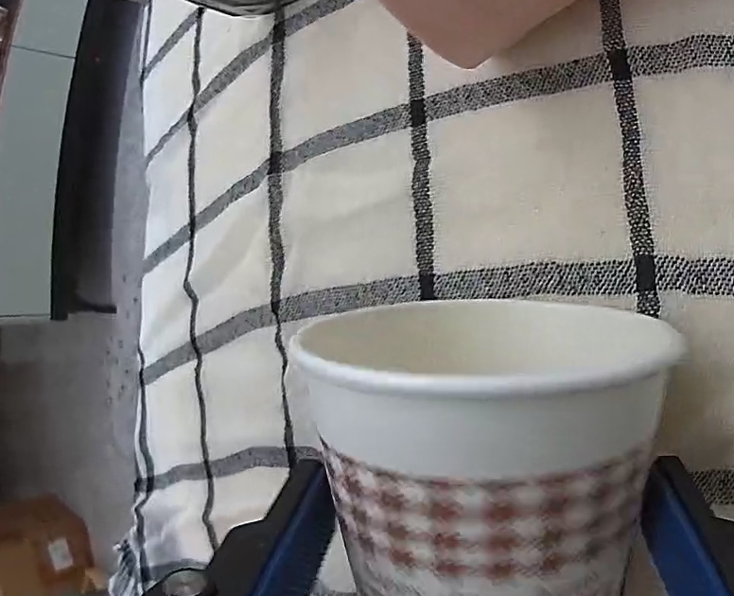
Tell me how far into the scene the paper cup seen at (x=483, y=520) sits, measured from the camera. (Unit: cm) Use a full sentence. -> The distance between the lens and the paper cup seen at (x=483, y=520) is 7.9cm.
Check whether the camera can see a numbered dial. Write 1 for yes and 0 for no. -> 0
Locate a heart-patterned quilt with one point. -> I can't tell, because I don't see any heart-patterned quilt.
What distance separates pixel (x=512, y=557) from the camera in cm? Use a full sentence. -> In camera coordinates, pixel (x=512, y=557) has a depth of 8.0cm.
